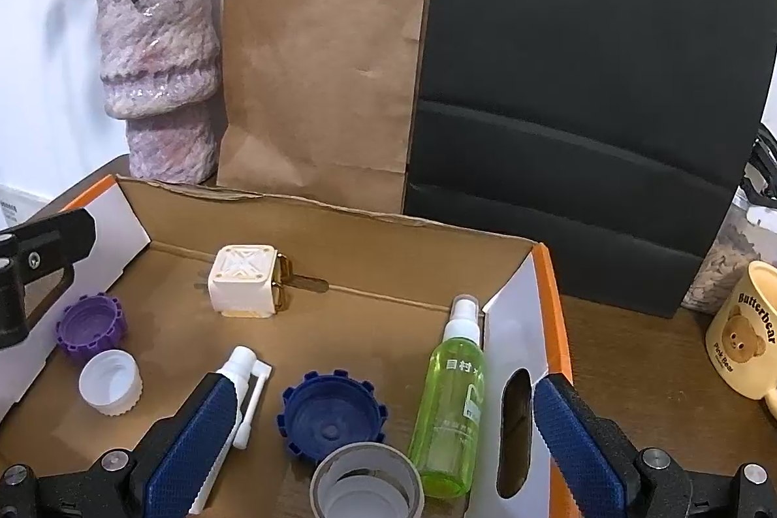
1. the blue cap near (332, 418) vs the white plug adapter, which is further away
That's the white plug adapter.
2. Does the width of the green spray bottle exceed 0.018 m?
yep
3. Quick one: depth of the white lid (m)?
Looks like 0.184 m.
